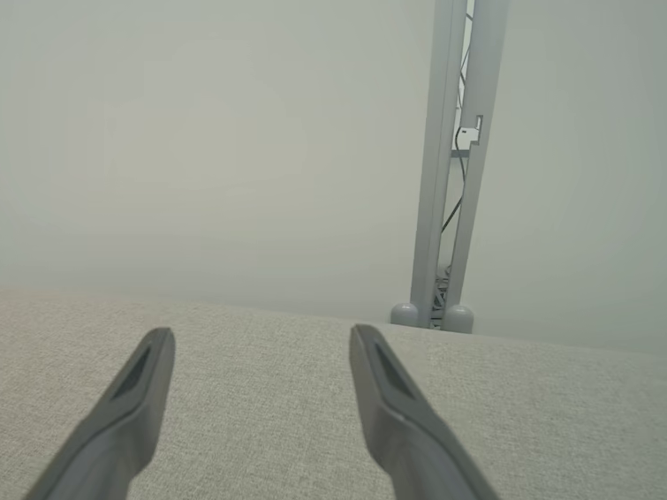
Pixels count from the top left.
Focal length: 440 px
1. Checking: how far is the spot at pixel (366,218) from my camera right now?
[A] 64.7 centimeters
[B] 242.0 centimeters
[C] 468.0 centimeters
[D] 125.1 centimeters
A
2. What's the camera-distance offset of the spot at pixel (54,225) beyond the spot at pixel (547,81)?
[A] 18.3 centimeters
[B] 30.0 centimeters
A
3. How far away does the spot at pixel (640,160) sit from the point where this was shot?
[A] 80.8 centimeters
[B] 56.6 centimeters
B
